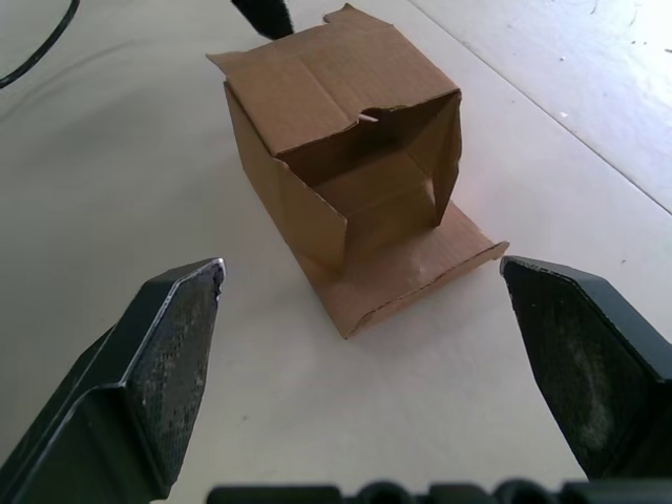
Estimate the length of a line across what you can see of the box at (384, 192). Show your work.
Real size ~ 15.8 cm
Opposite edges: (299, 33), (435, 287)
Size in pixels = sqrt((435 - 299)**2 + (287 - 33)**2) = 288 px
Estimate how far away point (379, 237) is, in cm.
22.5
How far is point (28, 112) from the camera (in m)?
0.297
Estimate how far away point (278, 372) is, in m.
0.185
